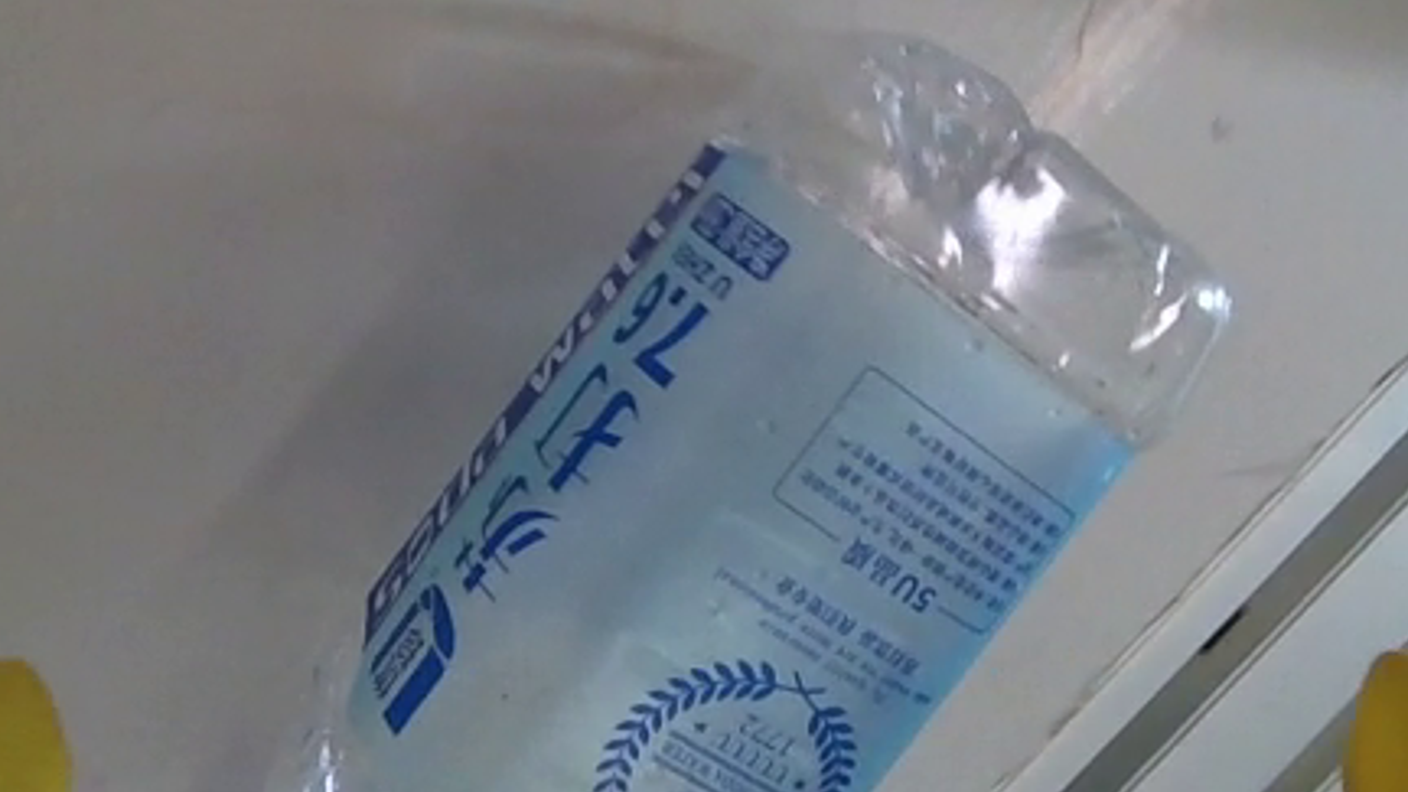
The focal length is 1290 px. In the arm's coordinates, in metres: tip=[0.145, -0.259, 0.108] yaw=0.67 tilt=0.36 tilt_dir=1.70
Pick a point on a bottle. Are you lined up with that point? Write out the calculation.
Bottle: pixel (891, 334)
Where the gripper would land: (630, 542)
Error right in the image ~ 0.027 m
Error up in the image ~ 0.021 m
Image right, in the arm's axes = (cos(yaw), sin(yaw)) = (cos(0.67), sin(0.67)) = (0.784, 0.621)
Image up, in the arm's axes = (-sin(yaw), cos(yaw)) = (-0.621, 0.784)
Move = error right * image right + error up * image up = 0.027 * (0.784, 0.621) + 0.021 * (-0.621, 0.784) = (0.008, 0.033) m
Target = tip + move = (0.145, -0.259) + (0.008, 0.033) = (0.153, -0.226) m
Length of the move = sqrt(0.008**2 + 0.033**2) = 0.034 m
Lined up (within 0.02 m)? 0.034 >= 0.02, so no
